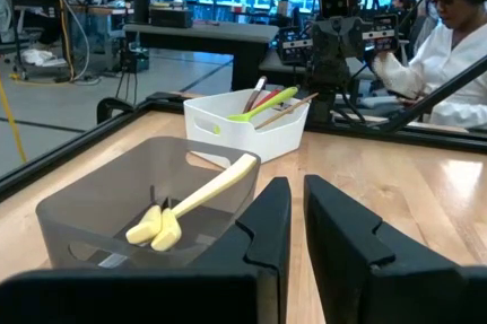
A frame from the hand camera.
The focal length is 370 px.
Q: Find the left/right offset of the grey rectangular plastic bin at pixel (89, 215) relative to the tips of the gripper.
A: left 168 mm
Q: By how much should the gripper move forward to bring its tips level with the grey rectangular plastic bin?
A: 192 mm
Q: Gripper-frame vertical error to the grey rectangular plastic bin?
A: down 139 mm
